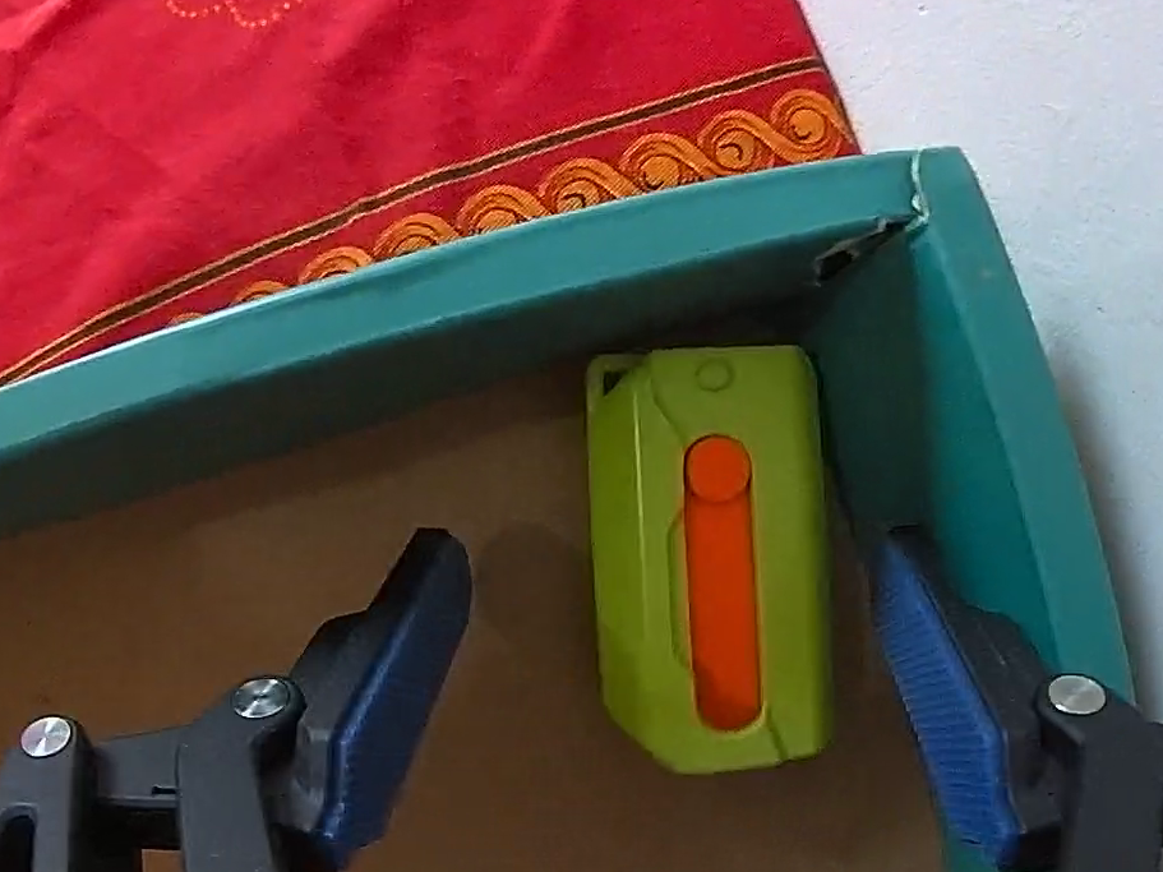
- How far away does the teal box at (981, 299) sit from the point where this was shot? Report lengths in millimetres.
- approximately 99 millimetres
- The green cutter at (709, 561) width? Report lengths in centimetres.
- approximately 3.6 centimetres
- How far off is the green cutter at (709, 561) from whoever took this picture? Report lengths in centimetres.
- approximately 11.4 centimetres
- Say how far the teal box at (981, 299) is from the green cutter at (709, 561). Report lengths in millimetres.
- approximately 55 millimetres
